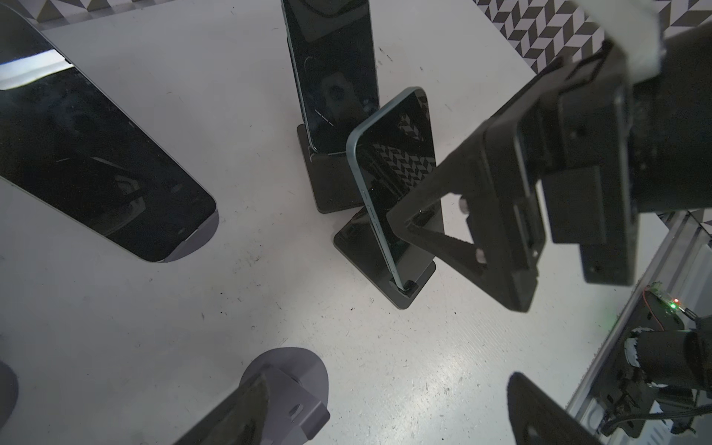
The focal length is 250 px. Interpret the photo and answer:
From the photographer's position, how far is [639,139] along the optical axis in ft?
0.26

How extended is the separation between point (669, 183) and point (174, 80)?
0.44 metres

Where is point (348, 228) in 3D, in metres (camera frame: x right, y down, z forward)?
(-0.035, -0.011, 0.295)

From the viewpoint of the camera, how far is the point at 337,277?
0.28 meters

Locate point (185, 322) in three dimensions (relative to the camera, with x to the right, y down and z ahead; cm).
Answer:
(-18.4, 7.5, 23.8)

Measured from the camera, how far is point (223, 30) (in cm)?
34.1

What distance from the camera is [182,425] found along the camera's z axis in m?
0.22

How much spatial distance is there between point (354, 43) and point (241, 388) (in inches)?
10.02

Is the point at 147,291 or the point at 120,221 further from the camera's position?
the point at 147,291

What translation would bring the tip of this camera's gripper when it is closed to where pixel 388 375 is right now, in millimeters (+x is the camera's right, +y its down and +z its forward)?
(11, 86, 172)

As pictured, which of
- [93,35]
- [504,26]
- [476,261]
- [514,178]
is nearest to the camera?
[514,178]

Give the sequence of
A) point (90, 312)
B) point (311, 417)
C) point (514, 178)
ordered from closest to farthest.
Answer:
point (514, 178)
point (311, 417)
point (90, 312)

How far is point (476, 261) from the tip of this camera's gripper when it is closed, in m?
0.06

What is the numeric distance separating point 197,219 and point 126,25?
0.29 metres

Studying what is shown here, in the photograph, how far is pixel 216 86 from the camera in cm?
31.5

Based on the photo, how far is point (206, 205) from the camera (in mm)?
231

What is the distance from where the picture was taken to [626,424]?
0.989 ft

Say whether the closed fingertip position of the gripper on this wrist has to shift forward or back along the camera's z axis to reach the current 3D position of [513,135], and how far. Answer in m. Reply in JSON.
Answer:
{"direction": "back", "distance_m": 0.025}

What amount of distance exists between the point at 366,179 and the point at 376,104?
125 millimetres

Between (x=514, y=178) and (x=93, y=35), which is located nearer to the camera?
(x=514, y=178)

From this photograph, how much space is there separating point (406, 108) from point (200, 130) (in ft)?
0.87

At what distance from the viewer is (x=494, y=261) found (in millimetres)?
89

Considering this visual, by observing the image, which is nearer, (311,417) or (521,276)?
(521,276)

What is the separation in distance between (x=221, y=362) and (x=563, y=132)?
0.967 feet

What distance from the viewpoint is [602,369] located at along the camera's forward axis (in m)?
0.33

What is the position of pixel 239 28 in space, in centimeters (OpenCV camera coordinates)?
(-19.4, -27.4, 34.8)

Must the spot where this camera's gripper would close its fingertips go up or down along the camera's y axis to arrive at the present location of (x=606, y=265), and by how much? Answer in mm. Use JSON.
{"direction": "up", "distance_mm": 42}
